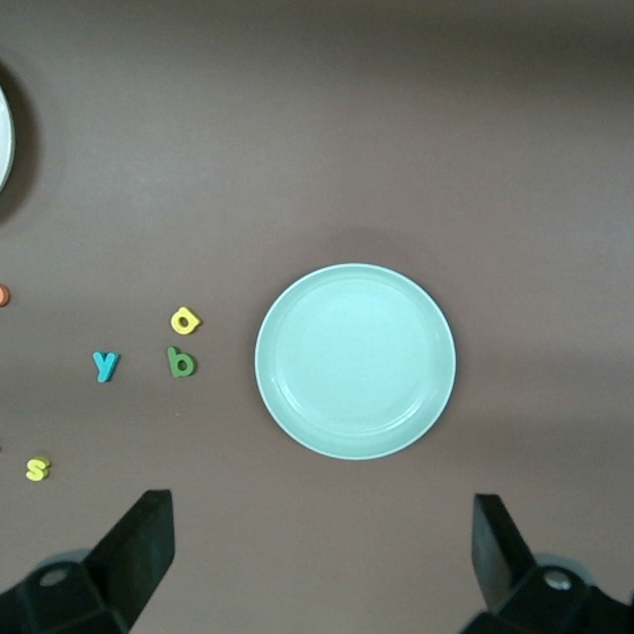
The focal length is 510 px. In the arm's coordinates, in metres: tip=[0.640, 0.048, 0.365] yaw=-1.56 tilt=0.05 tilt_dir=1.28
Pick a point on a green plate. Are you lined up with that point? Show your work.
Green plate: pixel (357, 362)
Going straight down, the gripper lands at: (364, 341)
Offset right in the picture ≈ -0.008 m
Offset up in the picture ≈ -0.022 m
Picture right, in the arm's axes = (cos(yaw), sin(yaw)) = (cos(-1.56), sin(-1.56)) = (0.011, -1.000)
Picture up, in the arm's axes = (-sin(yaw), cos(yaw)) = (1.000, 0.011)
Move = offset right × picture right + offset up × picture up = -0.008 × (0.011, -1.000) + (-0.022) × (1.000, 0.011) = (-0.022, 0.008) m
New position = tip + move = (0.640, 0.048) + (-0.022, 0.008) = (0.618, 0.056) m
Length of the move = √((-0.022)² + 0.008²) = 0.023 m
Lined up (within 0.02 m)? 0.023 ≥ 0.02, so no
